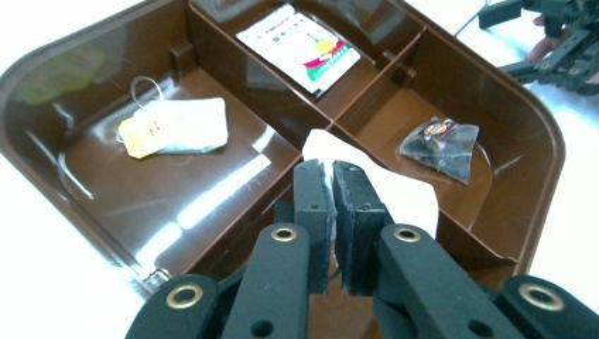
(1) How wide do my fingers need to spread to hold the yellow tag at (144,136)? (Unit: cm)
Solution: 2.6 cm
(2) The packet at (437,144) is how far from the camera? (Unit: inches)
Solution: 8.9 in
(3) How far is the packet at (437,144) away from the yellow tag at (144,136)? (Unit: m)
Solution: 0.203 m
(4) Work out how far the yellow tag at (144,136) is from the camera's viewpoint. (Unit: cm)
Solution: 19.5 cm
